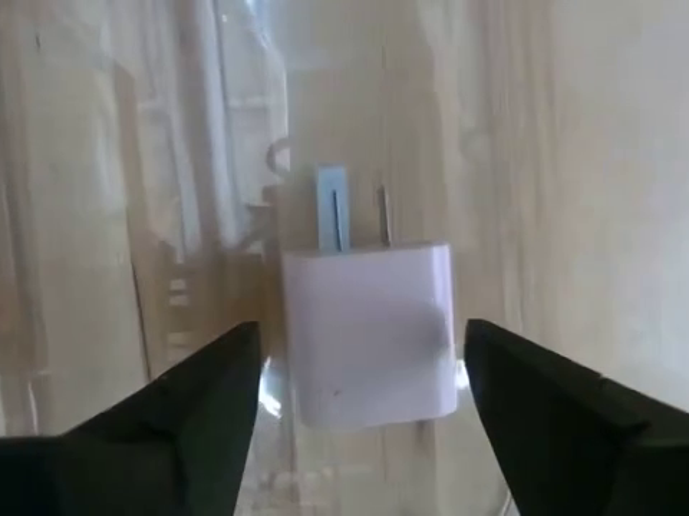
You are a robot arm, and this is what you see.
Could a parallel gripper set to 2cm close around the white plug block?
a: No
b: Yes
a
